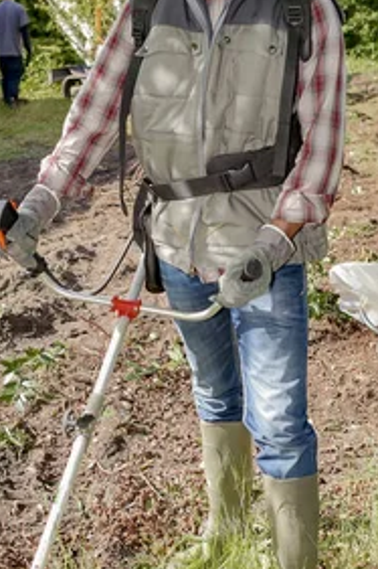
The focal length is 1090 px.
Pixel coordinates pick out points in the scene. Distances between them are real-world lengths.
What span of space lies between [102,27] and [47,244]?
960 centimetres

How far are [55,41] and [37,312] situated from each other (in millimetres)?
15786

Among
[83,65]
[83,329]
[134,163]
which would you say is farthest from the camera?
[83,65]

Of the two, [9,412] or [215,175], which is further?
[9,412]

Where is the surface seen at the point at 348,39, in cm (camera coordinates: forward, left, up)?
(2052, -299, 458)

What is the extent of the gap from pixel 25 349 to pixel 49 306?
540 mm

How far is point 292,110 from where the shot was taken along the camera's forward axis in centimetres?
261

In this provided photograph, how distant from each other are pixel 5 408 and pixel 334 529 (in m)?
1.65

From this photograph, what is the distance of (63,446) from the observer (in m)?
4.30

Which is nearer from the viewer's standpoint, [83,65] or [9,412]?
[9,412]

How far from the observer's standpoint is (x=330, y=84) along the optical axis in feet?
8.40

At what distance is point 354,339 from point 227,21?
10.2 feet

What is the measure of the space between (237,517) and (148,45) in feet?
4.74

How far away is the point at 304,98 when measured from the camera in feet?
8.52

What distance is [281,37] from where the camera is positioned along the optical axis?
2549mm

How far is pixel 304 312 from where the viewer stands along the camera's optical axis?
274cm

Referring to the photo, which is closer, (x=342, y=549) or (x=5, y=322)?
(x=342, y=549)

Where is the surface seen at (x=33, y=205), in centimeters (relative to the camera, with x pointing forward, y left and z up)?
(273, 39, 20)

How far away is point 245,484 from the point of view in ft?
10.5

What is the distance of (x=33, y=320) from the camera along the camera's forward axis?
555cm

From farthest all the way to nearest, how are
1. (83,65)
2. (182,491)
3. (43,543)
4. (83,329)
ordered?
(83,65), (83,329), (182,491), (43,543)

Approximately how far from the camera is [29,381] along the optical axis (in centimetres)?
471

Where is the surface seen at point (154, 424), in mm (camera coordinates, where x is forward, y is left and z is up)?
(4529, 144, -583)
